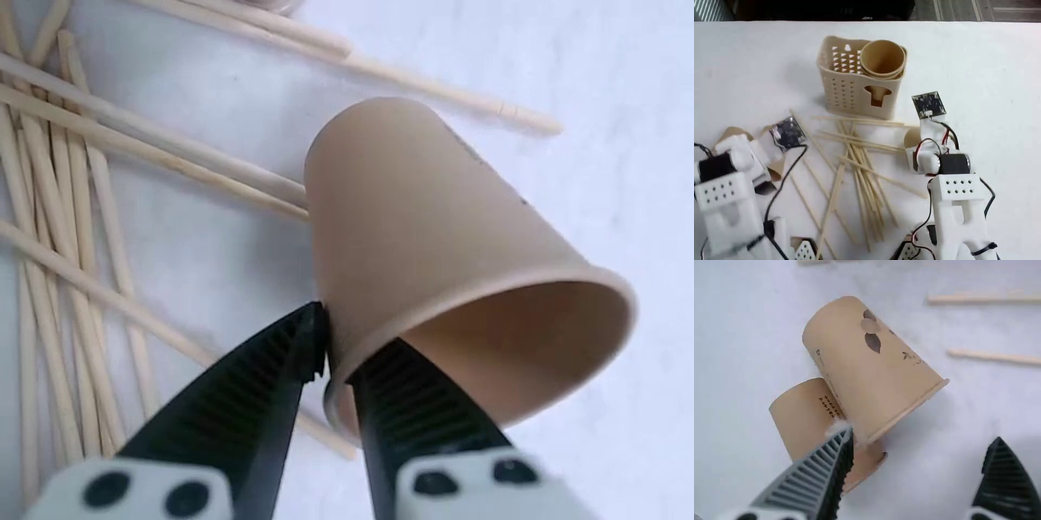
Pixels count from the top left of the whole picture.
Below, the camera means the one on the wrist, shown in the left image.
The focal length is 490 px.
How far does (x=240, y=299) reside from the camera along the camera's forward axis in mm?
193

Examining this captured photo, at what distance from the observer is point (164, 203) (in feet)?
0.622

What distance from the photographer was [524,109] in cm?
19.7

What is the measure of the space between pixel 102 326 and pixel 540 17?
0.212 metres

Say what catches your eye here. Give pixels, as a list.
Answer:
- cup (434, 238)

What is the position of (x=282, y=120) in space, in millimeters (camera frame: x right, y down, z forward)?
(-29, -55, 191)

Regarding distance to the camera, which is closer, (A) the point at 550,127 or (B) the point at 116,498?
(B) the point at 116,498

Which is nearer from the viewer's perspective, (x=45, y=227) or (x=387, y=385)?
(x=387, y=385)

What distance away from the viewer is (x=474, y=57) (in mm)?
195

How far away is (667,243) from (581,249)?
3.7 cm

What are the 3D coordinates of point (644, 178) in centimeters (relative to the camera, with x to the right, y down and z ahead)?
(11.8, -3.4, 20.2)

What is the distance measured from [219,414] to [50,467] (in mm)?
145

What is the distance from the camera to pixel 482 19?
0.195 meters

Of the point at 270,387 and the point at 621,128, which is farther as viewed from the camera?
the point at 621,128

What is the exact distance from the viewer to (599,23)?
0.198 m

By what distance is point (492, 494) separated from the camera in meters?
0.070

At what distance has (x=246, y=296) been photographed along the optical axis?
193 millimetres

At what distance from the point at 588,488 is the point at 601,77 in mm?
170
